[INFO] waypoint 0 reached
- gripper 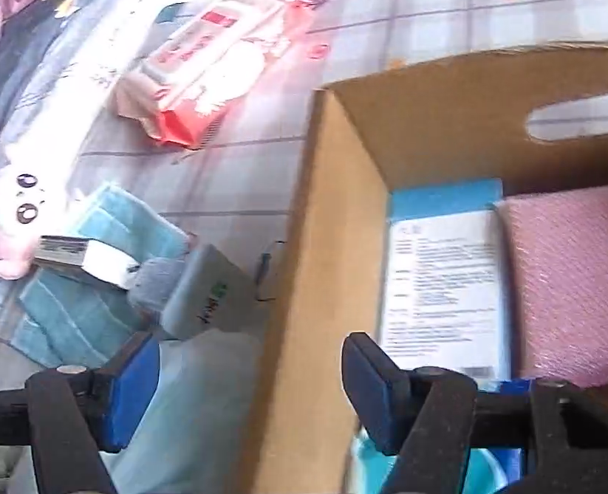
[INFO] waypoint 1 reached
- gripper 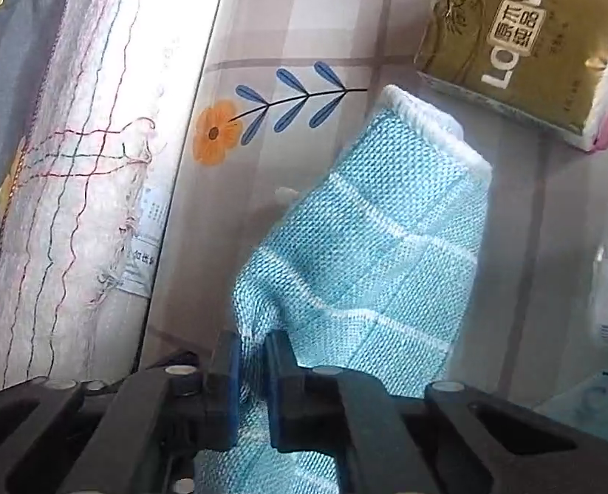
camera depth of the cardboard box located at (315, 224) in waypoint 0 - 9.6 inches
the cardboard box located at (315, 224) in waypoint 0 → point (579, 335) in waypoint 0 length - 5.6 inches
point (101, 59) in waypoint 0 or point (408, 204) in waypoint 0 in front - point (408, 204) in waypoint 0
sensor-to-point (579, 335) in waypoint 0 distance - 9.6 inches
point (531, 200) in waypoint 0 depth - 11.4 inches
